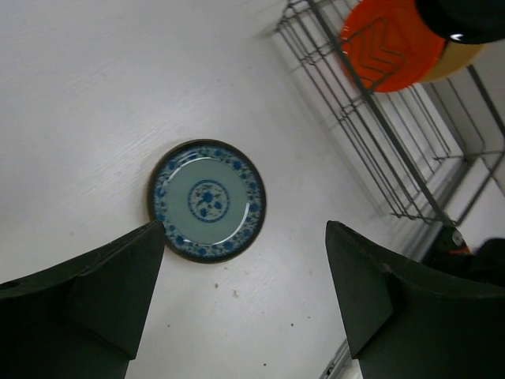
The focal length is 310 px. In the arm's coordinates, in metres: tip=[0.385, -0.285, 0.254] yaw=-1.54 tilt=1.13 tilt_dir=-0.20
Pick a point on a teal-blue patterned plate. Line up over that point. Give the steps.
Teal-blue patterned plate: pixel (207, 200)
Spot straight below the gripper: (162, 242)
Gap right in the image ≈ 0.050 m
Gap up in the image ≈ 0.051 m
Image right, in the arm's axes = (cos(yaw), sin(yaw)) = (cos(-1.54), sin(-1.54)) = (0.031, -1.000)
Image up, in the arm's axes = (-sin(yaw), cos(yaw)) = (1.000, 0.031)
Move = gap right × image right + gap up × image up = 0.050 × (0.031, -1.000) + 0.051 × (1.000, 0.031) = (0.053, -0.048) m
Goal = tip + move = (0.385, -0.285) + (0.053, -0.048) = (0.438, -0.333) m
Distance to move = √(0.053² + (-0.048)²) = 0.072 m
Already lined up (within 0.02 m)? 0.072 ≥ 0.02, so no
